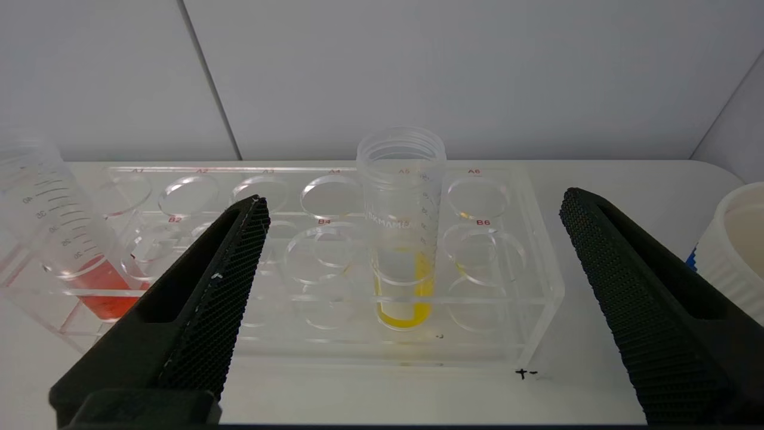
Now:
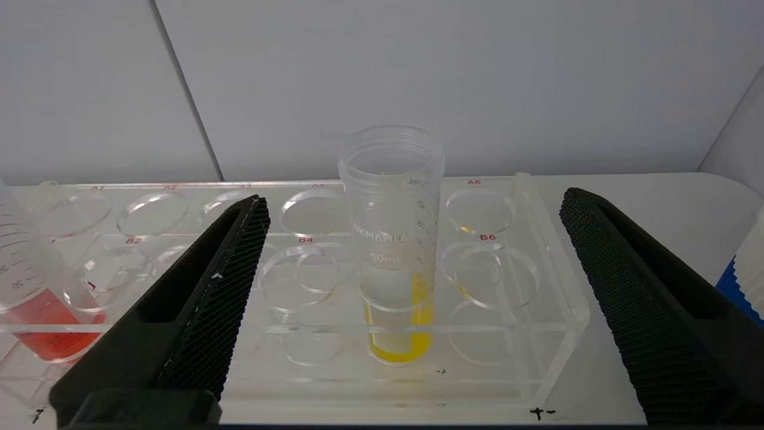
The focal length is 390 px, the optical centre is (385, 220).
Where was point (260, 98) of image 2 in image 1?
[278, 84]
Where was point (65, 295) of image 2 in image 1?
[122, 265]
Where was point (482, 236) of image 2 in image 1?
[478, 222]
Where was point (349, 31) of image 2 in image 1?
[362, 23]
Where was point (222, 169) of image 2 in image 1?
[240, 148]
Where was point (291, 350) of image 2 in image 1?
[310, 316]
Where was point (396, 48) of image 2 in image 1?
[406, 40]
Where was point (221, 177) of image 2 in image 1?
[238, 155]
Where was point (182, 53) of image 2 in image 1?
[205, 41]
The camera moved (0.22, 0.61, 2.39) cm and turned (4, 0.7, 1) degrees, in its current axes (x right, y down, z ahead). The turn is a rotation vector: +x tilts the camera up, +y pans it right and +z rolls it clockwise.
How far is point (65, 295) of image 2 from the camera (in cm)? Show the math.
In image 1: (122, 265)
Lens distortion: small
Without the rotation = (122, 265) rotated by (-4, -0.7, -1) degrees = (113, 298)
Shift in x = 113 - 65 = 48 px
Pixels from centre = 113 - 385 = -272 px
Depth = (focal length * move right - pixels from centre * move ahead) / shift = (390 * 0.22 - (-272) * 2.39) / 48 = (85.8 - (-650.08)) / 48 = 735.88 / 48 = 15.3 cm
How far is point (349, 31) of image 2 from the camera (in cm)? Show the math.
In image 1: (362, 23)
Lens distortion: small
Without the rotation = (362, 23) rotated by (-4, -0.7, -1) degrees = (355, 56)
Shift in y = 56 - 31 = 25 px
Pixels from centre = 56 - 220 = -164 px
Depth = (focal length * move down - pixels from centre * move ahead) / shift = (390 * 0.61 - (-164) * 2.39) / 25 = (237.9 - (-391.96)) / 25 = 629.86 / 25 = 25.2 cm
